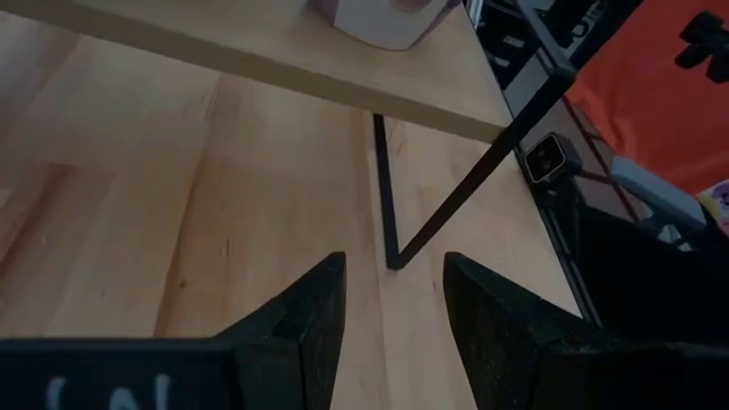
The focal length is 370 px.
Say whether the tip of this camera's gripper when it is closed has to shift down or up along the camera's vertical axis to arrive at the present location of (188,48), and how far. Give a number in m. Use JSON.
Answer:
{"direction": "up", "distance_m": 0.077}

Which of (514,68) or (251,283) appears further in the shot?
(514,68)

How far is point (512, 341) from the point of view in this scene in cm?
6.8

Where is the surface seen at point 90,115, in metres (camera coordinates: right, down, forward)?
(-0.200, -0.068, 0.265)

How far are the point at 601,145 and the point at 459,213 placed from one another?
248.9 cm

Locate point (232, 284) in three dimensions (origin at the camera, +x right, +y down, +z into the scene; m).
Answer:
(-0.085, 0.048, 0.234)

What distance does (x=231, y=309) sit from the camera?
0.737ft

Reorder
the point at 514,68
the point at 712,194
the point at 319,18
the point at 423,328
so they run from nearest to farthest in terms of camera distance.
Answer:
1. the point at 319,18
2. the point at 423,328
3. the point at 514,68
4. the point at 712,194

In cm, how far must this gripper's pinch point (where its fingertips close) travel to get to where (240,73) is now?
9.7

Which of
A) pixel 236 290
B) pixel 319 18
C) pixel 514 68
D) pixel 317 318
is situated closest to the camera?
pixel 317 318

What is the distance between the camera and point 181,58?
134mm

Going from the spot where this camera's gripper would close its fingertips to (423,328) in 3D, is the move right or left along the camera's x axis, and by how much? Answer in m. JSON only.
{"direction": "right", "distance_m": 0.031}

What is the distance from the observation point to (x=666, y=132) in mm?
1945

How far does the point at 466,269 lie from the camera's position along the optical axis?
0.09 metres

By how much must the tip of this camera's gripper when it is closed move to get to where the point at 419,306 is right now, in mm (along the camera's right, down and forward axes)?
(30, 54, 168)

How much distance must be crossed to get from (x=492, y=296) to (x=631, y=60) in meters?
2.68

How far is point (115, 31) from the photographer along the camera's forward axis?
0.13m

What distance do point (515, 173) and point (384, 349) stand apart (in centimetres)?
27.8

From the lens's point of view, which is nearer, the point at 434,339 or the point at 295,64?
the point at 295,64

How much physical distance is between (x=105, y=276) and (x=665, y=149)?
2500 mm

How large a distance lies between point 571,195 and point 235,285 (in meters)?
0.34

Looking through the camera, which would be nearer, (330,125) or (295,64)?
(295,64)

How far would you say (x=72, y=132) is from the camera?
25.2cm

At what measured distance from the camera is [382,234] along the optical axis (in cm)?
30.4

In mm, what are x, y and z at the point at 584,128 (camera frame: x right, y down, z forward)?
(1459, -543, 2451)

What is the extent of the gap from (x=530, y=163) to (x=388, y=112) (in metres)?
0.32

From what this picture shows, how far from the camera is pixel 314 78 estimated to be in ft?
0.47
